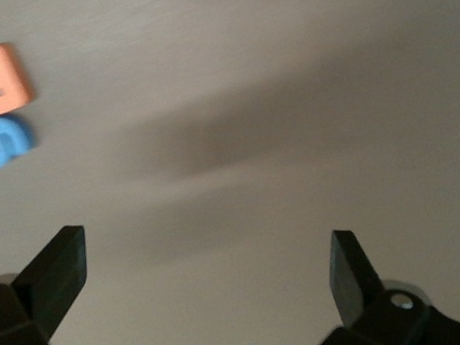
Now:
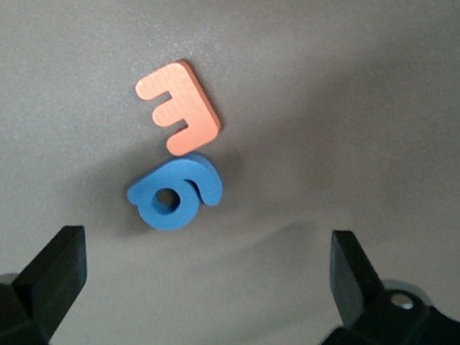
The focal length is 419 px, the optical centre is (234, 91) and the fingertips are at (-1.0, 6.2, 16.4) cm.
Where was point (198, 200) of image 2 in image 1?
[10, 149]
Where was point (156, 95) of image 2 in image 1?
out of view
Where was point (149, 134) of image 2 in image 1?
out of view
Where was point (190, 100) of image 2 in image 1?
[4, 75]
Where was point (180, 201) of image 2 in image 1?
out of view
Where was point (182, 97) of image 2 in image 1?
out of view
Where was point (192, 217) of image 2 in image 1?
[5, 162]
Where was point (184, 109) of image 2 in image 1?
out of view
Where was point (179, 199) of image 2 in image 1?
out of view
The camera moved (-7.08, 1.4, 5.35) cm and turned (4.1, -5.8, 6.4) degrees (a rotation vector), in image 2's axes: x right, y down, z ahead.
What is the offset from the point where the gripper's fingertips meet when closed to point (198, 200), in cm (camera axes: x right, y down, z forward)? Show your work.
Same point in image 1: (10, 149)
Lens distortion: small
Without the rotation = (10, 149) rotated by (-4.1, 5.8, -6.4) degrees = (68, 198)
Disparity in x = 68 − 198 = -130 px
Pixels from centre = 68 − 234 = -166 px
Depth = (focal length × move right − pixels from centre × move ahead) ÷ disparity = (419 × (-7.08) − (-166) × 5.35) ÷ (-130) = (-2966.52 − (-888.1)) ÷ (-130) = -2078.42 ÷ (-130) = 16.0 cm
Right of the camera = (x − centre x) × depth ÷ focal length = (198 − 234) × 16.0 ÷ 419 = -1.4 cm
Down from the camera = (y − centre y) × depth ÷ focal length = (200 − 91) × 16.0 ÷ 419 = 4.2 cm
Offset = (right, down, depth) − fingertips = (-1.4, 4.2, 16.0) − (-1.0, 6.2, 16.4) = (-0.4, -2.0, -0.4) cm
Would closing now pinch that exact spot? no
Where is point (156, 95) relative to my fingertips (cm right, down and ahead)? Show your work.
Same point in image 1: out of view, so can't triangulate
Depth by eye ≈ 15.0 cm
Right of the camera = (x − centre x) × depth ÷ focal length = (156 − 234) × 15.0 ÷ 419 = -2.8 cm
Down from the camera = (y − centre y) × depth ÷ focal length = (95 − 91) × 15.0 ÷ 419 = 0.1 cm
Offset = (right, down, depth) − fingertips = (-2.8, 0.1, 15.0) − (-1.0, 6.2, 16.4) = (-1.8, -6.1, -1.4) cm
Would closing now pinch that exact spot? no
